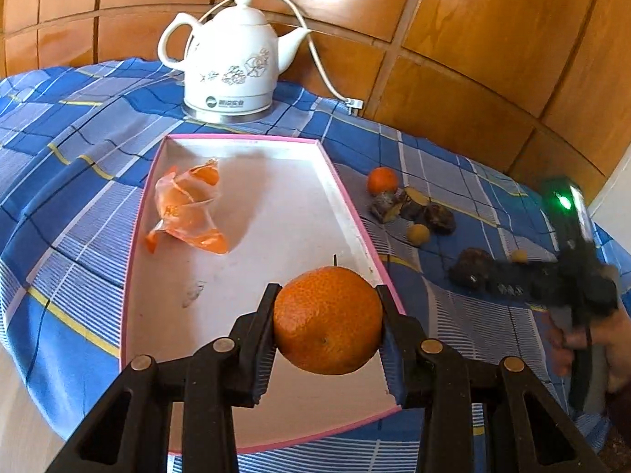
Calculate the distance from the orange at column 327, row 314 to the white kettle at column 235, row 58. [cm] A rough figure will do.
Looks like 36 centimetres.

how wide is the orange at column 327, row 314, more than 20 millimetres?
yes

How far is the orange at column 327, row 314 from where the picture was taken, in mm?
I'd estimate 90 millimetres.

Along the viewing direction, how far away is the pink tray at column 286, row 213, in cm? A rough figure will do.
Looks like 27 centimetres.

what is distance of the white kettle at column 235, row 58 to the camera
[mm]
About 322 millimetres.

